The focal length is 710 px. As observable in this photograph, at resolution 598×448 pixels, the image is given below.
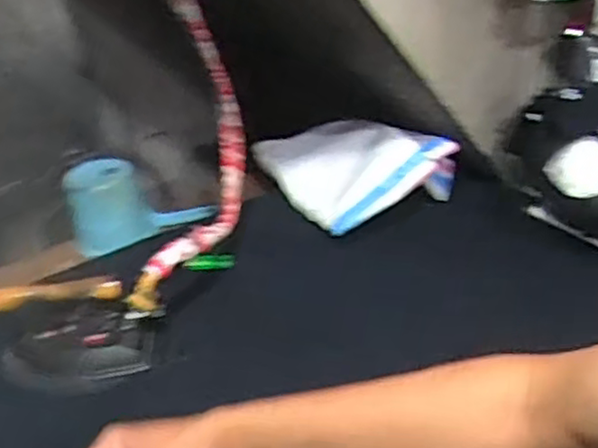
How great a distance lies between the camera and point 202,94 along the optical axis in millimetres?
1755

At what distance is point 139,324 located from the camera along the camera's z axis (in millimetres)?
996

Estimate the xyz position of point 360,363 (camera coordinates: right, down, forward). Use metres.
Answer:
(0.101, 0.230, 1.167)

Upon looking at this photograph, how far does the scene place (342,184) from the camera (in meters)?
1.246

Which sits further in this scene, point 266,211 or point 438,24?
point 266,211

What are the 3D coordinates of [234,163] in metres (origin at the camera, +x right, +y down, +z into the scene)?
(-0.105, -0.099, 1.187)

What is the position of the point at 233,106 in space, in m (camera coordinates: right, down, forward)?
(-0.104, -0.185, 1.144)

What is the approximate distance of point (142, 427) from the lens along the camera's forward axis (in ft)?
1.831

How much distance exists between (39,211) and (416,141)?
79.1 centimetres

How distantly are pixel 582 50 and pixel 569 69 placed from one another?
1.67 inches

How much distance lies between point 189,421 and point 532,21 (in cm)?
85.2

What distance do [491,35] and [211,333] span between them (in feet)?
2.069

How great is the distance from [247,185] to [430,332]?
414mm

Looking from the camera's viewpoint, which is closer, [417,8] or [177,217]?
[417,8]

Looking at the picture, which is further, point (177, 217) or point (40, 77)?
point (40, 77)

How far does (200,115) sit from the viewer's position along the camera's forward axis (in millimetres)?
1778

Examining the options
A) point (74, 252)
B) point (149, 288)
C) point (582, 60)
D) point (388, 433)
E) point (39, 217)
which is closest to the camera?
point (388, 433)

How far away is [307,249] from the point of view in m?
1.254

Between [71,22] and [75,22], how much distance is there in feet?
0.042

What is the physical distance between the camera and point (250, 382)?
3.575 ft

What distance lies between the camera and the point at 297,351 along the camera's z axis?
1.130 metres

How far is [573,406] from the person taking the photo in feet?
1.517

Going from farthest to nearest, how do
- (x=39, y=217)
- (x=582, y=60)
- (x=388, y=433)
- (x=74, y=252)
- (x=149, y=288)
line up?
(x=39, y=217), (x=74, y=252), (x=582, y=60), (x=149, y=288), (x=388, y=433)
